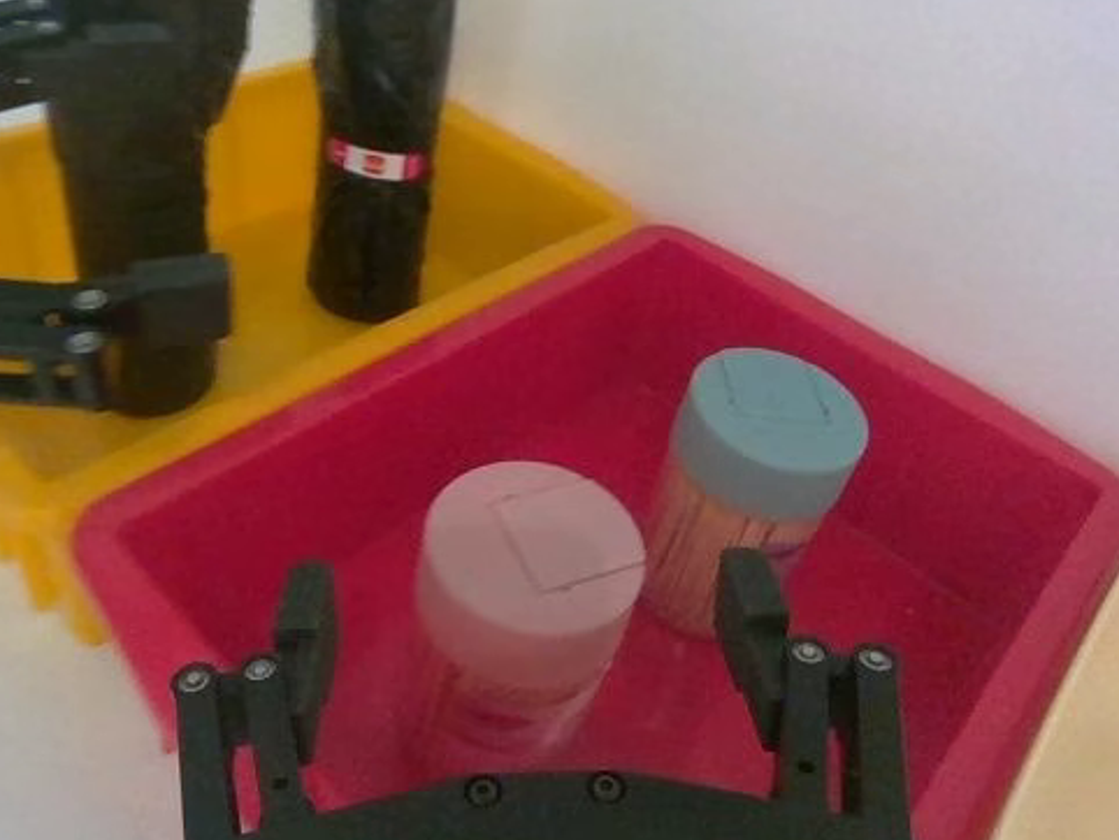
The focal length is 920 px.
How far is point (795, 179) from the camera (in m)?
0.32
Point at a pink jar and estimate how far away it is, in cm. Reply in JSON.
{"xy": [523, 537], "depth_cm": 20.1}
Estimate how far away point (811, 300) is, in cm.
31.5
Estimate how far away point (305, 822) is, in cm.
10.7
